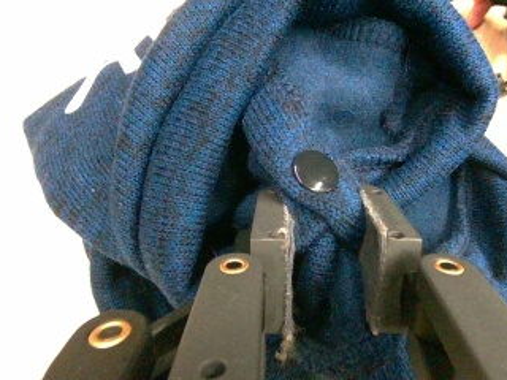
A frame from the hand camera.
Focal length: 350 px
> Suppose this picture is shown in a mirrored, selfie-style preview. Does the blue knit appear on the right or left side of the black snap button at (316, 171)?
right
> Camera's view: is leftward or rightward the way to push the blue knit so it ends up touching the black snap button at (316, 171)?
rightward
